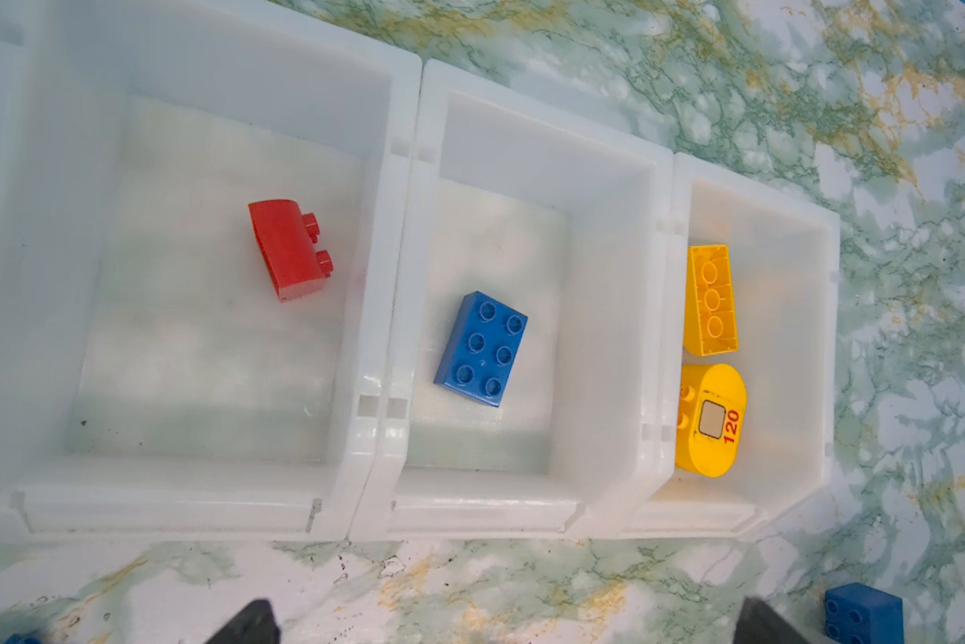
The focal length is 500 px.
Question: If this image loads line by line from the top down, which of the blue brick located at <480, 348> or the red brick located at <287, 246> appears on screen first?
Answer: the red brick

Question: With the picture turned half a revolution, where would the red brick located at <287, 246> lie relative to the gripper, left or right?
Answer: right

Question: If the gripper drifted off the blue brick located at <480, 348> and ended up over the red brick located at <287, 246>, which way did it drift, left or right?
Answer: left

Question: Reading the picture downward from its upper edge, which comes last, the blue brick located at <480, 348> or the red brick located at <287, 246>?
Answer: the blue brick

